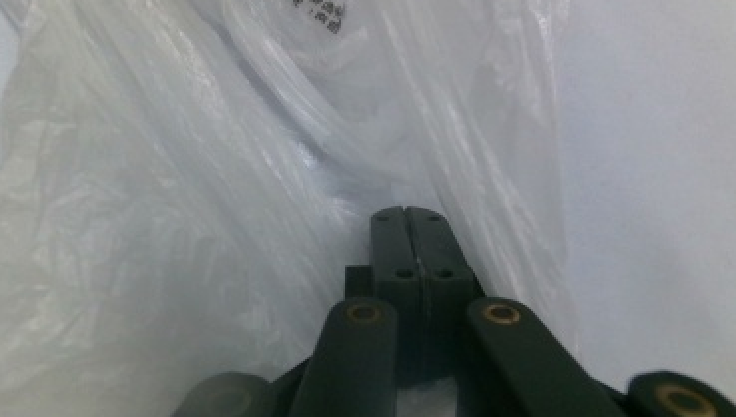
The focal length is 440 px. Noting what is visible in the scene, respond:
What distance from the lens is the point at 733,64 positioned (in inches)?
5.54

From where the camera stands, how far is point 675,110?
0.143 metres

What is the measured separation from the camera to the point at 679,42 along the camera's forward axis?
14.3 cm

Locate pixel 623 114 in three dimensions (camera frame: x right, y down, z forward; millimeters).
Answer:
(87, -32, 147)

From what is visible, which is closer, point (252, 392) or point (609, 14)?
point (252, 392)

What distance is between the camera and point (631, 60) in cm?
14.6

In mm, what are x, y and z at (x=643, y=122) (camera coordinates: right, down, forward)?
(92, -29, 145)

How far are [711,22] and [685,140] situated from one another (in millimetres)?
39

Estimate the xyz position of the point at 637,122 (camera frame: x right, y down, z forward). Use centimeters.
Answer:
(9.1, -2.9, 14.6)

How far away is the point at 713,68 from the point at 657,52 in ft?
0.057

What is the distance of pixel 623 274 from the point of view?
0.147 m

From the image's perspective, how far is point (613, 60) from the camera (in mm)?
148

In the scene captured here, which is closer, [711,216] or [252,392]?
[252,392]

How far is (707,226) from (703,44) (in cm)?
5.9

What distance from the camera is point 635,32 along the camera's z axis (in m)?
0.146

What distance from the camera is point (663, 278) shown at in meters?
0.144

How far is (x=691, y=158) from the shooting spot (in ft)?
0.463

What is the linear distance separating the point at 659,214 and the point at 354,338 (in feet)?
0.422

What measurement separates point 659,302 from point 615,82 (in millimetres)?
76
